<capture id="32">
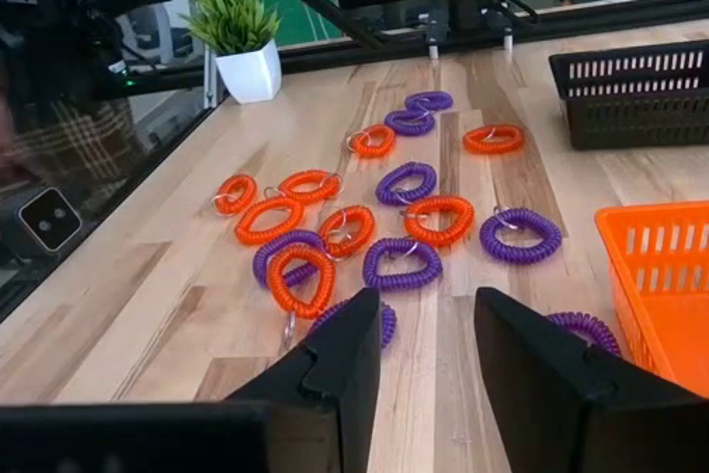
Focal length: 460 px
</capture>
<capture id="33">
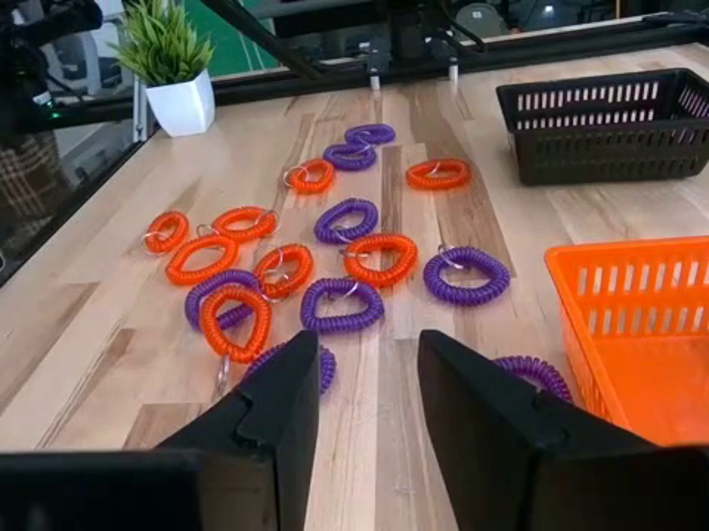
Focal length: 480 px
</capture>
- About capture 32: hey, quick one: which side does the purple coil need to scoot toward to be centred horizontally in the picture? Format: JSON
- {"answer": "left"}
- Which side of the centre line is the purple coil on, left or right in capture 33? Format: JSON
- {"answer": "right"}
